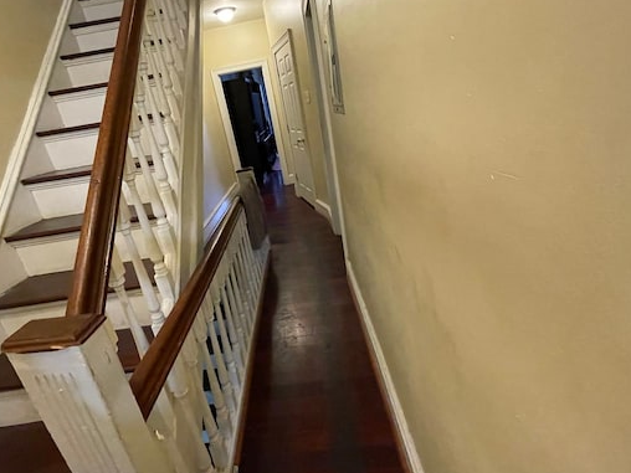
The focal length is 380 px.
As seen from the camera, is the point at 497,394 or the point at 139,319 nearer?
the point at 497,394

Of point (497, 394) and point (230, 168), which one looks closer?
point (497, 394)

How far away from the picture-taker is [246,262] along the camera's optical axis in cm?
255

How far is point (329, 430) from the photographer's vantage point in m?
1.76

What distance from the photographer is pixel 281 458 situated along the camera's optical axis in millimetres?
1664

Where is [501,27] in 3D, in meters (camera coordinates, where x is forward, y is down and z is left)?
(0.45, -0.24, -0.21)

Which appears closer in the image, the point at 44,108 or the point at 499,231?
the point at 499,231

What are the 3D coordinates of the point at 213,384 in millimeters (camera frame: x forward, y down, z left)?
(1519, 594, 418)

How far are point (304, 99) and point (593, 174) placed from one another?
415cm

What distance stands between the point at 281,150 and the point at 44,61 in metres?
4.31

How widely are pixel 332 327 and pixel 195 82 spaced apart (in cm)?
171

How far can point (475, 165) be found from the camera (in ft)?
1.85

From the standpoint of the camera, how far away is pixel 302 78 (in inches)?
159

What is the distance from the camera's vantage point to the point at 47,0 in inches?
78.9

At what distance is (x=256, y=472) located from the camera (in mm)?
1624

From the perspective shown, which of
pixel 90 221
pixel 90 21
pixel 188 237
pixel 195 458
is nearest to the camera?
pixel 90 221

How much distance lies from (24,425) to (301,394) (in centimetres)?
119

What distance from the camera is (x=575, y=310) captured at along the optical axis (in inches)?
15.9

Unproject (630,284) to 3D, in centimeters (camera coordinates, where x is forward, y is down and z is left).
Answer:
(33, 4, -25)

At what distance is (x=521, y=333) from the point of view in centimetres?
52

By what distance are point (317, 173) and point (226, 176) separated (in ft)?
5.51

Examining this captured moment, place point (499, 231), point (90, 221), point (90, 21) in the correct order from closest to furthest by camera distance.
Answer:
1. point (499, 231)
2. point (90, 221)
3. point (90, 21)

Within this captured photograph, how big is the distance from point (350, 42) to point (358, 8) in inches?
8.5
